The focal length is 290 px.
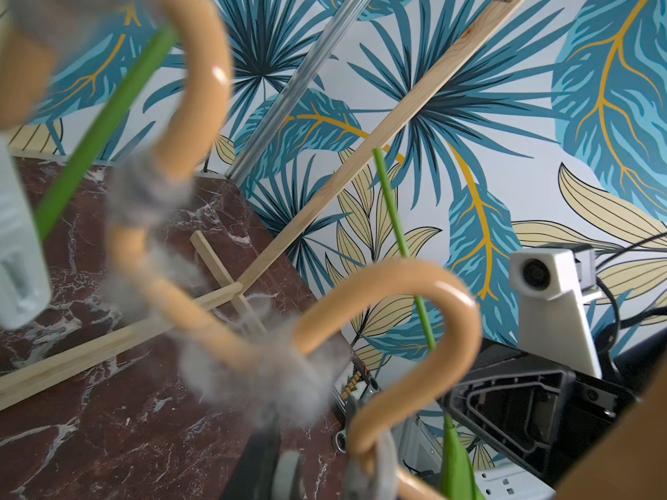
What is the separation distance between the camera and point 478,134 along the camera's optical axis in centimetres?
63.2

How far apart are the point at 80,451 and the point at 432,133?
0.748m

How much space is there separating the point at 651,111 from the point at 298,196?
70.3cm

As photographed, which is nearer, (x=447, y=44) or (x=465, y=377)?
(x=465, y=377)

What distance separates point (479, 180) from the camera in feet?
2.110

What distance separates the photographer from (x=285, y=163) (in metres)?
0.816

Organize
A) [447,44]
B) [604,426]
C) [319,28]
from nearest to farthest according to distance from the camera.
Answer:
1. [604,426]
2. [447,44]
3. [319,28]

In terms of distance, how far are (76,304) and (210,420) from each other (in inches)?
8.70

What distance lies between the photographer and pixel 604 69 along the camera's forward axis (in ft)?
1.796

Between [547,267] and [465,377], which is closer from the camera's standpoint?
[465,377]

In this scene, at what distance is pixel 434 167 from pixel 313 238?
1.148 feet

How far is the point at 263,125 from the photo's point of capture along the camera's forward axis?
31.30 inches

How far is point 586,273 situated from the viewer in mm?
219

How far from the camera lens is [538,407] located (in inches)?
7.82

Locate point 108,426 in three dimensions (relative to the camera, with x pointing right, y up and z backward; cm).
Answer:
(-24.3, -17.8, -29.8)

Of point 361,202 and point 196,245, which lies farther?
point 361,202

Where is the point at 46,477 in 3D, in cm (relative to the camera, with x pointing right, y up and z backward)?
(-25.9, -19.2, -24.4)

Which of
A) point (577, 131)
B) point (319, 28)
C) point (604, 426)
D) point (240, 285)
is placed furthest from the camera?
point (319, 28)

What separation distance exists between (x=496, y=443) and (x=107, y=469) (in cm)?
35.3

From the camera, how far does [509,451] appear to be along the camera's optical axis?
189 millimetres

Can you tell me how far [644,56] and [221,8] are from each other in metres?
0.726

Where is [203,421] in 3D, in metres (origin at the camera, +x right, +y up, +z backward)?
(-0.172, -0.212, -0.374)

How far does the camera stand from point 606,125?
0.557 meters
